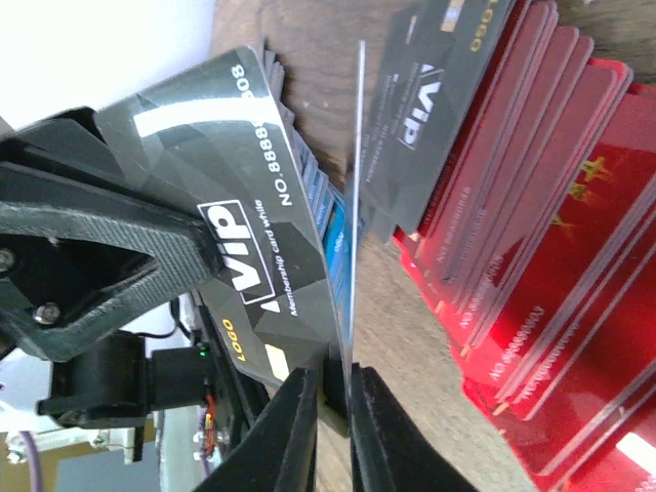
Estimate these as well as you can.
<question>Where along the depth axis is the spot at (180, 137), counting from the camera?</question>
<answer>0.083 m.</answer>
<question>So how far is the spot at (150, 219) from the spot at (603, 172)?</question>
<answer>0.108 m.</answer>
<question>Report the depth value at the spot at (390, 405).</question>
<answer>0.072 m.</answer>
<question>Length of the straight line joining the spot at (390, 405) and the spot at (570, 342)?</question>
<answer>0.057 m.</answer>
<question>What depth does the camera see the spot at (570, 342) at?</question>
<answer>0.099 m.</answer>
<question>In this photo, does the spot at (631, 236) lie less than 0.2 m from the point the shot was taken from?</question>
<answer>Yes.</answer>
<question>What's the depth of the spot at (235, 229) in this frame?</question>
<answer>0.094 m.</answer>
